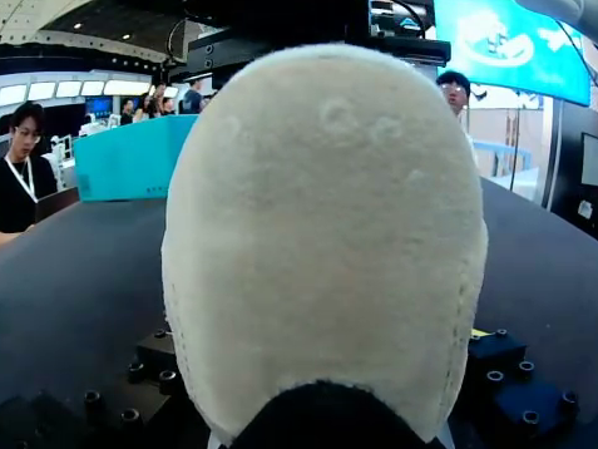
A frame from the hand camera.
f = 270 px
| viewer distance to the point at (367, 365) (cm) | 4.4 |
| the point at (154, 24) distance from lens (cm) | 442.3 |
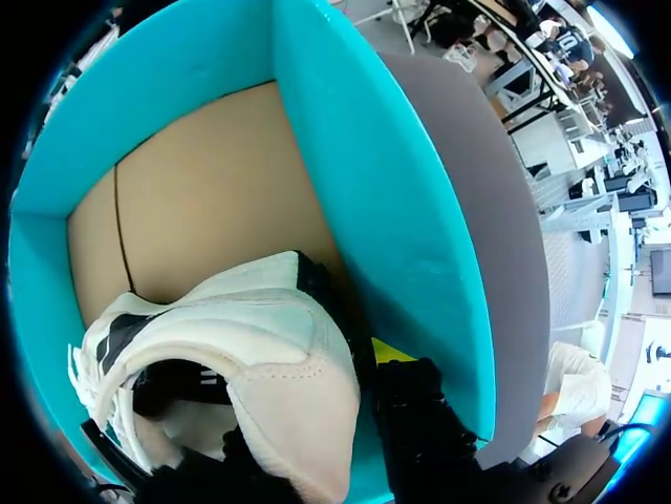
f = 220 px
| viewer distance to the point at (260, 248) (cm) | 16.6 |
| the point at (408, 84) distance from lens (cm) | 20.9 |
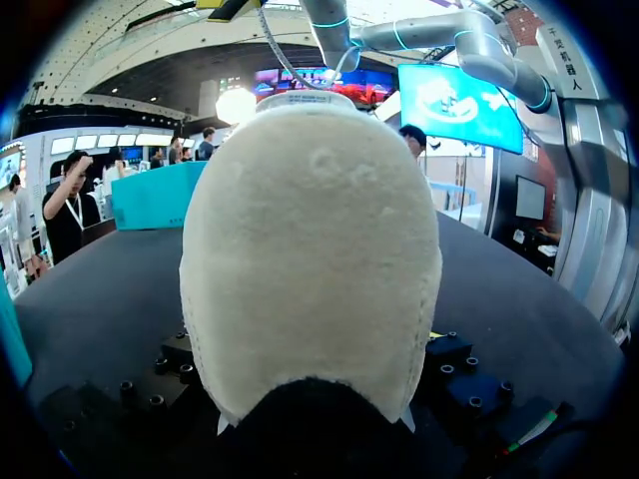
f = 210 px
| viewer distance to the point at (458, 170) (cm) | 292.1 |
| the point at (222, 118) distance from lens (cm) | 424.3 |
